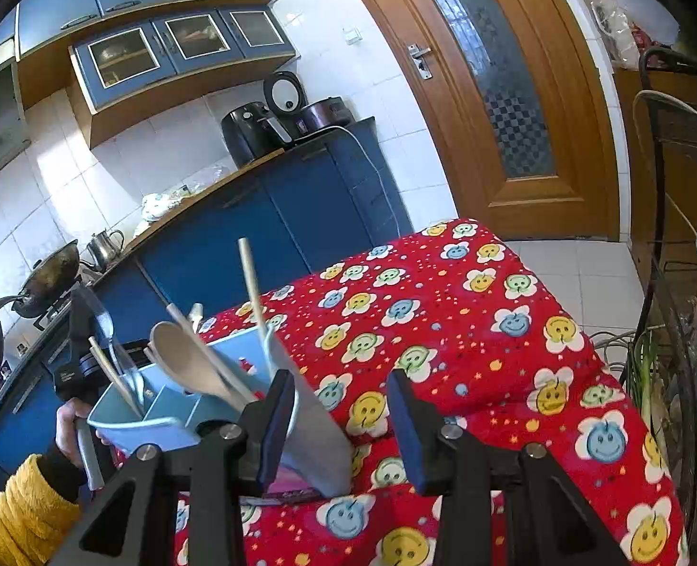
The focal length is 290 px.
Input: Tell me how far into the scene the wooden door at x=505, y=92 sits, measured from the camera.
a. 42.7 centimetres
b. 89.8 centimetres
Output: b
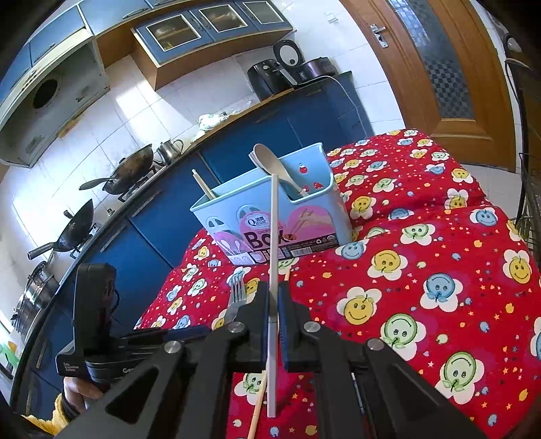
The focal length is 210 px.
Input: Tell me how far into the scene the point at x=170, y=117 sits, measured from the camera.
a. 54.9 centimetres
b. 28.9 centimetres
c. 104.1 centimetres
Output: c
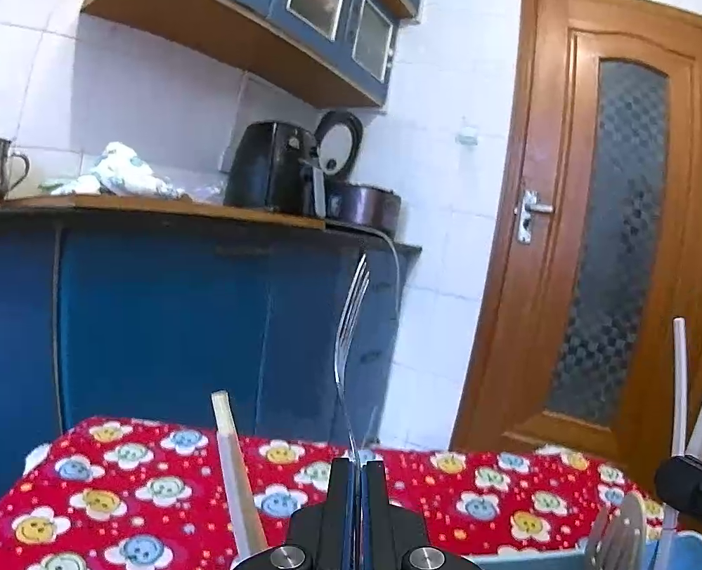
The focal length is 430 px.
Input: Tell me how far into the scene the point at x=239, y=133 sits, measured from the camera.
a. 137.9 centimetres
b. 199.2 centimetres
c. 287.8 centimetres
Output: a
